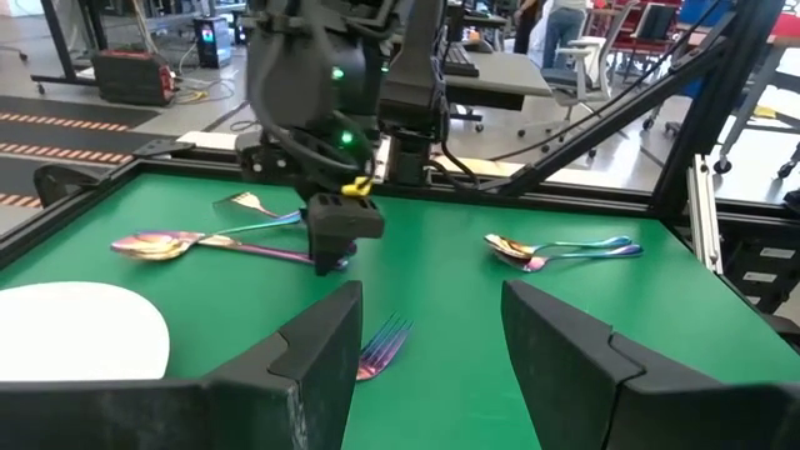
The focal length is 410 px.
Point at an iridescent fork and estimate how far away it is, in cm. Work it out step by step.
Pixel: (381, 348)
Endpoints: (370, 339), (393, 358)
Apparent size = sqrt((393 - 370)^2 + (358 - 339)^2) = 30 px
Real size ≈ 2.5 cm
Distance from the camera = focal length * real size / apparent size = 410 * 2.5 / 30 = 34.2 cm
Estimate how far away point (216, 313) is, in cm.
35.0
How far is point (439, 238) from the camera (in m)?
0.48
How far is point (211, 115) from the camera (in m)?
3.61
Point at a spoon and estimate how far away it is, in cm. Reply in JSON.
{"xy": [631, 250], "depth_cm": 48.2}
